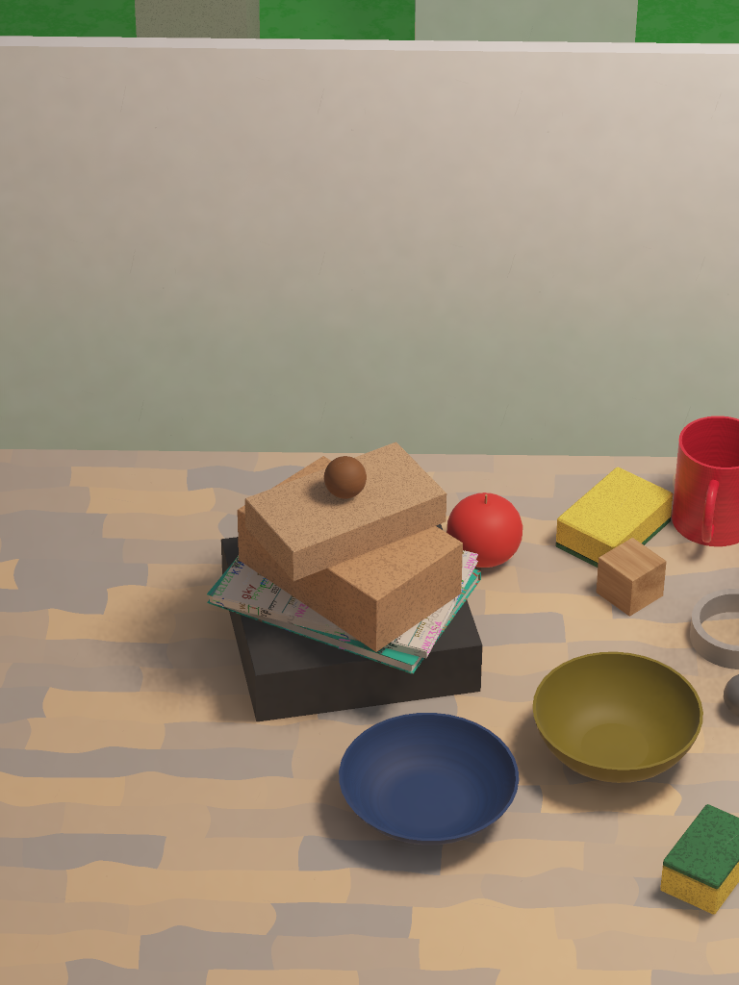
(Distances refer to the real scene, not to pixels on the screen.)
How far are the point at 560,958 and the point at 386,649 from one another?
1.171 feet

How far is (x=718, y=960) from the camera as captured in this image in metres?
2.497

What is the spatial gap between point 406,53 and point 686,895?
3.066ft

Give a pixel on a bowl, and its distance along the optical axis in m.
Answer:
(617,716), 2.724 m

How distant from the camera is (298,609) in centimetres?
272.3

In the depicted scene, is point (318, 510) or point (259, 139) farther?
point (259, 139)

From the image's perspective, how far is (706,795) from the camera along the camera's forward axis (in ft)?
8.700

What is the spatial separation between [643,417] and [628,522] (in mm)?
372

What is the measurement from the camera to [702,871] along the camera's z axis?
252.5cm

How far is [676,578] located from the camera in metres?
2.886

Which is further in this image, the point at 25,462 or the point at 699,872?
the point at 25,462

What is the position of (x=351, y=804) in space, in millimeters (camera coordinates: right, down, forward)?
(-16, 281, 2587)

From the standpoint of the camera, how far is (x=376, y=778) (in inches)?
104.47

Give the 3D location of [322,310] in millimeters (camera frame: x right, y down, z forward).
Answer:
(-51, -200, 3153)

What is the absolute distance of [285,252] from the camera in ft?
10.186

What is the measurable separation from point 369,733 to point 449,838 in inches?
6.01

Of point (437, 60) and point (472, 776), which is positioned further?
point (437, 60)

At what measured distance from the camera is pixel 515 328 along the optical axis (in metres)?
3.166
